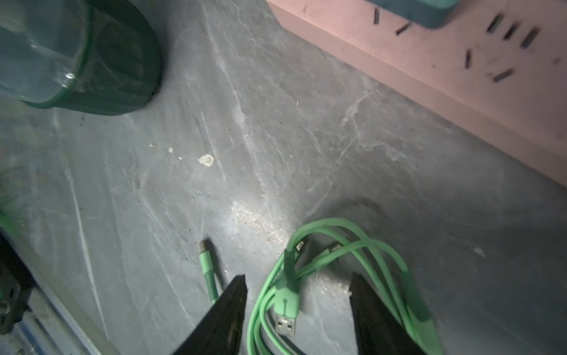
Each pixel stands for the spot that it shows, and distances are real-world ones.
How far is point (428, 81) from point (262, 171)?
0.10 m

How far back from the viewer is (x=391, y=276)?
10.9 centimetres

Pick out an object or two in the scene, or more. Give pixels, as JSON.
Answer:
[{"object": "bundled green cable", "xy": [287, 300]}]

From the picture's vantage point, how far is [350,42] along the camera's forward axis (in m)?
0.10

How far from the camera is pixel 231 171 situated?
145mm

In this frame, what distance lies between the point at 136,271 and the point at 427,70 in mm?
246

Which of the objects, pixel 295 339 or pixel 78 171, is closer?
pixel 295 339

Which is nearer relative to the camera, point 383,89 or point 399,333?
point 399,333

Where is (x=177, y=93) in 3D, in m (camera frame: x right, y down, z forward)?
(-0.093, -0.060, 0.160)

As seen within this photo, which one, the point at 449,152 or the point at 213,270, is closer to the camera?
the point at 449,152

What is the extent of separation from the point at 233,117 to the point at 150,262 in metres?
0.14

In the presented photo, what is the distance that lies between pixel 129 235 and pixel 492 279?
25.7cm

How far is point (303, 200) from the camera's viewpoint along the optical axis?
12.9 cm

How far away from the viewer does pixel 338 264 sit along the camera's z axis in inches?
4.81

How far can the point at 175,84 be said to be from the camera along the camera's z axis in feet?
0.53

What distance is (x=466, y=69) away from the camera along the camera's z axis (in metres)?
0.08

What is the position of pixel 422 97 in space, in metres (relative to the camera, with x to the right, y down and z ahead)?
(0.065, -0.035, 0.099)

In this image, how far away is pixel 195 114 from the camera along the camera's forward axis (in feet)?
0.51
